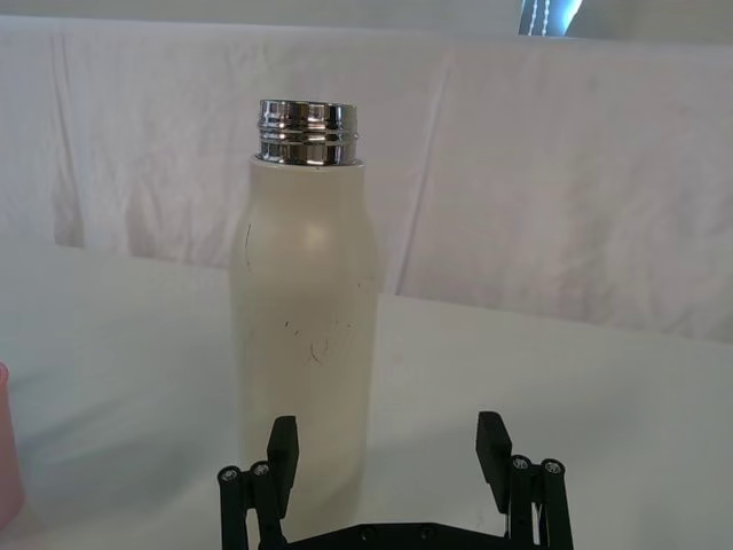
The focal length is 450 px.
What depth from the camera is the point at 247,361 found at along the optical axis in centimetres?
19.7

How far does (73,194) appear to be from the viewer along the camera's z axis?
69.3cm

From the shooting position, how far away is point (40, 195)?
0.705m

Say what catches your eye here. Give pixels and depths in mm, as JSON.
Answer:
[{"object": "thermos", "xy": [304, 345], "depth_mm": 185}]

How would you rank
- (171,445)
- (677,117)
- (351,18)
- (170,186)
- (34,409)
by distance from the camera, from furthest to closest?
1. (351,18)
2. (170,186)
3. (677,117)
4. (34,409)
5. (171,445)

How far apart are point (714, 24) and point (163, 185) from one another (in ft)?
2.748

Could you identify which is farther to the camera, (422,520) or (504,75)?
(504,75)

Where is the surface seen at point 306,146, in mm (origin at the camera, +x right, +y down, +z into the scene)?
(-25, -52, 173)

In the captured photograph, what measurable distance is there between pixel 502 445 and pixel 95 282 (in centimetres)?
55.6

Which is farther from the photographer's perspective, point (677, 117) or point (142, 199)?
point (142, 199)

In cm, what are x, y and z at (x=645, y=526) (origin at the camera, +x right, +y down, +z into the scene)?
(16.6, 14.8, 27.0)

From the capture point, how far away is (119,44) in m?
0.597

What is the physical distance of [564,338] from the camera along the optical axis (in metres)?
0.495

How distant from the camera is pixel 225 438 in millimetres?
317

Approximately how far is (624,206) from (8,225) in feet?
3.030

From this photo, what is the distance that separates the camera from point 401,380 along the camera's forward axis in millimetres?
401

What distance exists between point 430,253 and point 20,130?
639 millimetres

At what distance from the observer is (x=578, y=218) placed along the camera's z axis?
0.548 m
